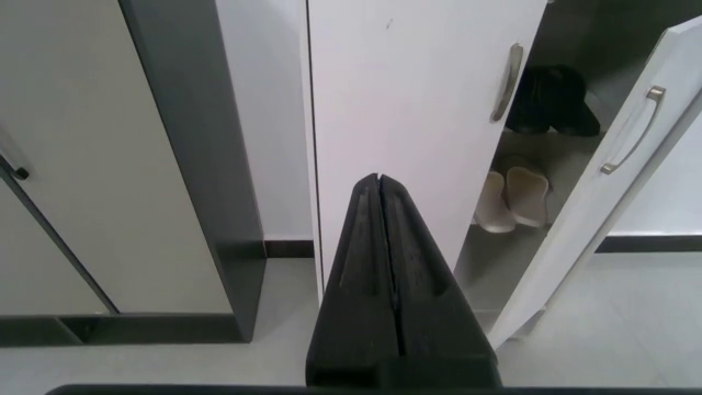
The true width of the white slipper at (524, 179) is 8.8 cm.
